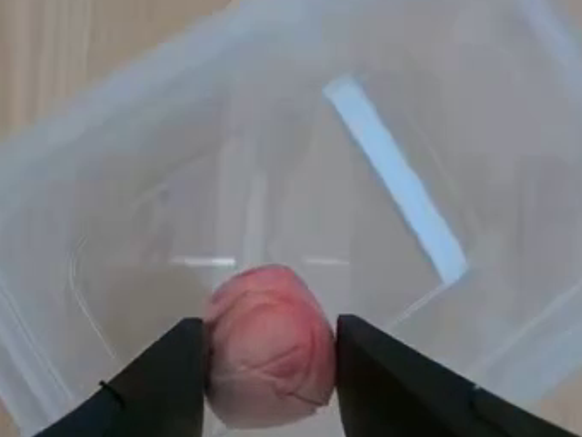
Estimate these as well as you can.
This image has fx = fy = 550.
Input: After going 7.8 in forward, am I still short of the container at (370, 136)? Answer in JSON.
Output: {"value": false}
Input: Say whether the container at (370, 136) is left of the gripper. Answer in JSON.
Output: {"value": false}
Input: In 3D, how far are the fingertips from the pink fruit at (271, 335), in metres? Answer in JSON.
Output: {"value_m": 0.011}
